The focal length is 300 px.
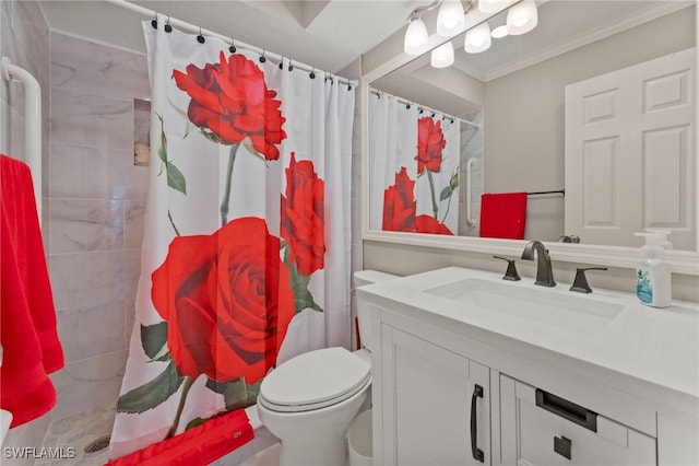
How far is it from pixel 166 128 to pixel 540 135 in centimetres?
152

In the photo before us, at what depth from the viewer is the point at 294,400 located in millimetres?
1130

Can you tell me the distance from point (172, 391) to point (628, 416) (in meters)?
1.59

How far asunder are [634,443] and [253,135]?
1.62 m

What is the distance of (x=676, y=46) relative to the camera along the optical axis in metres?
0.83

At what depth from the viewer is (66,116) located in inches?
63.4

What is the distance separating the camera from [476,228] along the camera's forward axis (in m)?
1.31

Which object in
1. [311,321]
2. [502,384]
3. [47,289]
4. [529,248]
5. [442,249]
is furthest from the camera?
[311,321]

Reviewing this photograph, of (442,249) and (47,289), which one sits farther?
(442,249)

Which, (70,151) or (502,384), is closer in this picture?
(502,384)

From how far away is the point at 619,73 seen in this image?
0.92m

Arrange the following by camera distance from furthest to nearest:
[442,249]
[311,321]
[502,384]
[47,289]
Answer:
[311,321], [442,249], [47,289], [502,384]

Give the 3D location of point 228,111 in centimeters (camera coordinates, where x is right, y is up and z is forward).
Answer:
(-58, 59, 144)

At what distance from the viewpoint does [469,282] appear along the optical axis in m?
1.14

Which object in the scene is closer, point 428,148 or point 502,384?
point 502,384

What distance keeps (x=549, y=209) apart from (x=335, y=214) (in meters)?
1.06

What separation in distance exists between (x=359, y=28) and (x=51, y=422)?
2644 millimetres

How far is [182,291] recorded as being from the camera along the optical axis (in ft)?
4.56

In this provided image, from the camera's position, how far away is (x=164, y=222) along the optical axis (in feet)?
4.28

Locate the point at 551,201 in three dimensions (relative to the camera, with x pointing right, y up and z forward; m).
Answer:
(0.73, 0.11, 1.08)

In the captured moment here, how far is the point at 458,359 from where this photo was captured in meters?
0.73

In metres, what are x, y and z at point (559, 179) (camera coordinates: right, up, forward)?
(0.74, 0.19, 1.06)

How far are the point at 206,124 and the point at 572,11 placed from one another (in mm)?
1497
